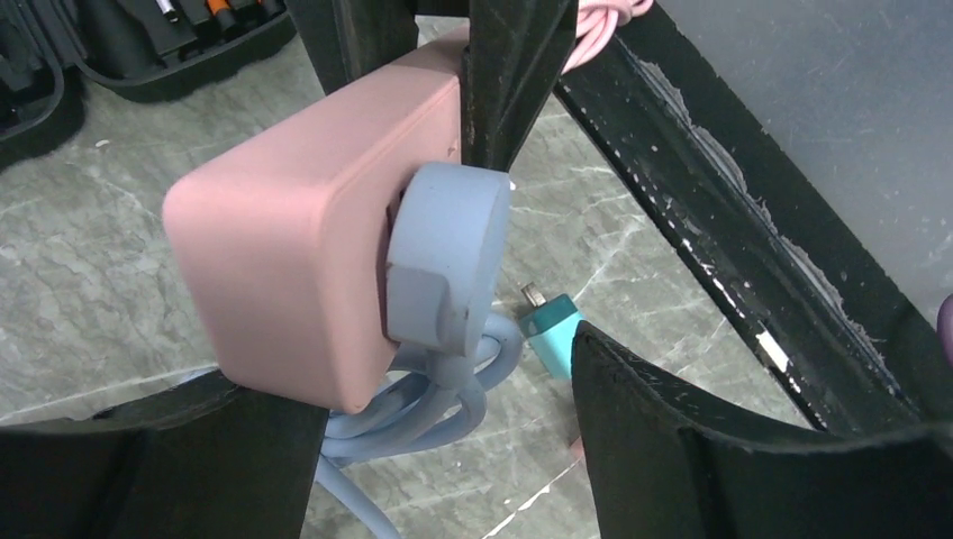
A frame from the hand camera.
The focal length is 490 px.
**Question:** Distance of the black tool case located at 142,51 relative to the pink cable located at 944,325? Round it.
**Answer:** Estimated: 58 cm.

